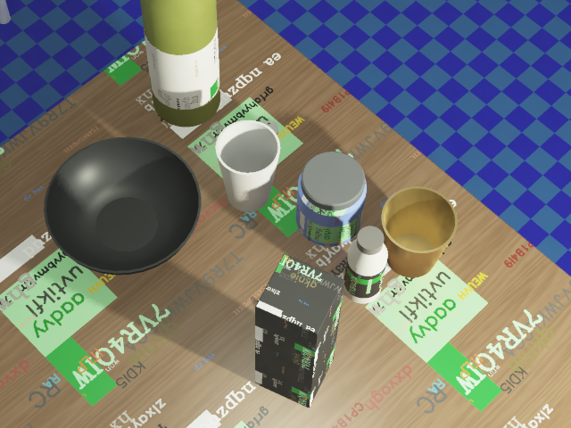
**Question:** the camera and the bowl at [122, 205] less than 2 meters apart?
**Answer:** Yep

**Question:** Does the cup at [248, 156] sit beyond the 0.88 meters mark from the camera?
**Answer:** Yep

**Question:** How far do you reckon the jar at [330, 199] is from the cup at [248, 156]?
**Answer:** 0.15 meters

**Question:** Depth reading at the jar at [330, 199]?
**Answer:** 1.42 meters

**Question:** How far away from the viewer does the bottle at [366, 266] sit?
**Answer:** 1.39 meters

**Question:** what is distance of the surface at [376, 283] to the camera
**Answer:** 1.43 meters

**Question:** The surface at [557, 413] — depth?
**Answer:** 1.41 meters

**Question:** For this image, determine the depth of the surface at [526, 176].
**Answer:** 2.50 meters

